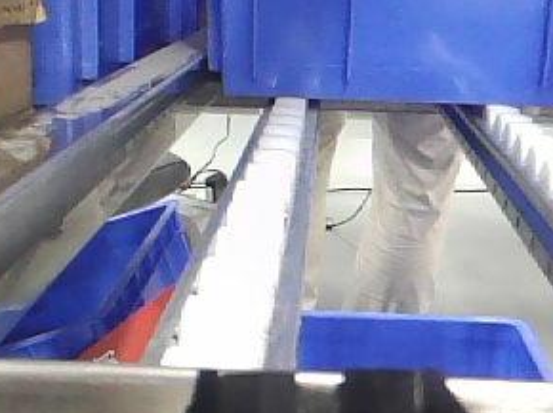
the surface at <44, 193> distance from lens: 0.401 metres
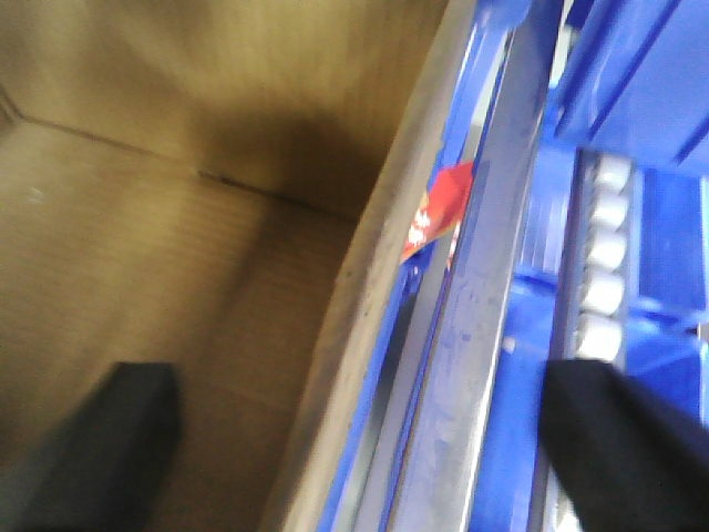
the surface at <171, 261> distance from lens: 0.330 metres
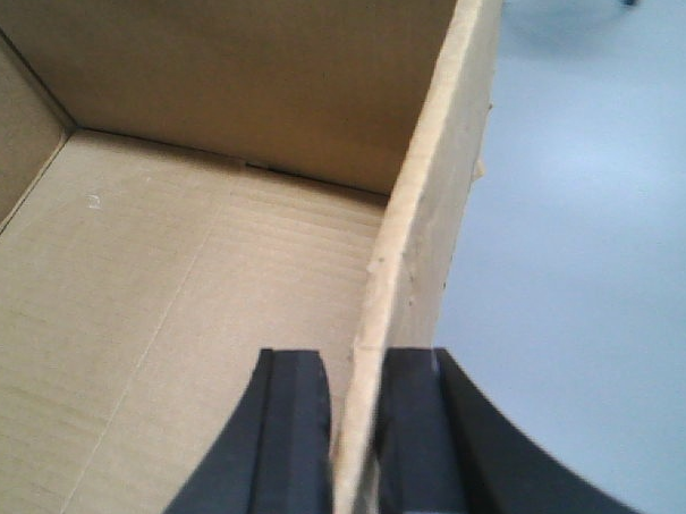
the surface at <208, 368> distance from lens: 0.310 metres
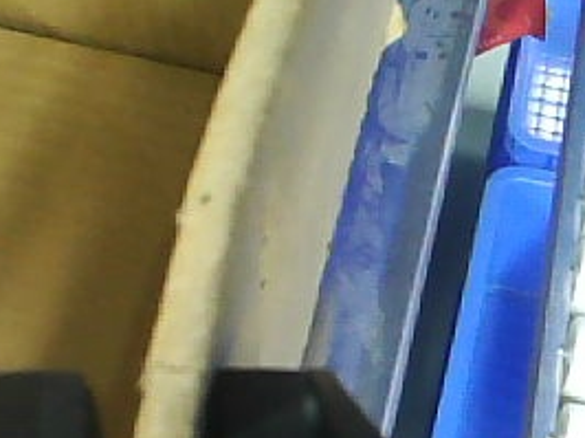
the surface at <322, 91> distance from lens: 0.159 metres
